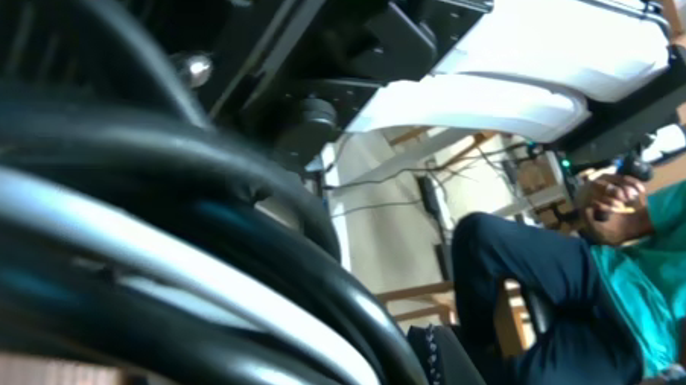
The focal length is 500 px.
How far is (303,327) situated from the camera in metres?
0.06

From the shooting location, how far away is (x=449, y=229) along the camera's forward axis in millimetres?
3124

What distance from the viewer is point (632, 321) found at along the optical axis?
4.390 feet

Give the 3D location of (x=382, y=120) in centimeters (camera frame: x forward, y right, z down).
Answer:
(29.6, 2.4, -4.3)

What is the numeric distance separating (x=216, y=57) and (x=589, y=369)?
1411 mm

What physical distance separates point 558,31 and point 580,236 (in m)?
1.43

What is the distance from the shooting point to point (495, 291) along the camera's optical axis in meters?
1.31

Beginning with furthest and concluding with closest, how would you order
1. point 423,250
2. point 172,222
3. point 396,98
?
point 423,250 > point 396,98 > point 172,222

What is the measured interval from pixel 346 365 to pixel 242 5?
61mm

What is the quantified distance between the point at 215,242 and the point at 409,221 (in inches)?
105.48

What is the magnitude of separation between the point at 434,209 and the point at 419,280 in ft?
2.27

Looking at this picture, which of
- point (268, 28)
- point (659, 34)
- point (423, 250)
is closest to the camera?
point (268, 28)

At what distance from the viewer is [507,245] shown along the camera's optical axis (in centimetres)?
125.6

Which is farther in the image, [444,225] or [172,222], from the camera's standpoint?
[444,225]

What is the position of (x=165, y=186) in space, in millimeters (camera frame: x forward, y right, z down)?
(64, -22, -1)

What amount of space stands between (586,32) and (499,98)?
64 millimetres

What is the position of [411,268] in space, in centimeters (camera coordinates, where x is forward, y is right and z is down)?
(250.1, 35.1, 38.5)

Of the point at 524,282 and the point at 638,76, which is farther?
the point at 524,282

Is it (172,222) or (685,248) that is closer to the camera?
(172,222)

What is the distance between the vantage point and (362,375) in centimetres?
6.7

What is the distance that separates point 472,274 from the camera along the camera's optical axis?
1275mm

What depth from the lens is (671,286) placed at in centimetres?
136.8

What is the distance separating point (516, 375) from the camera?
1.21 m
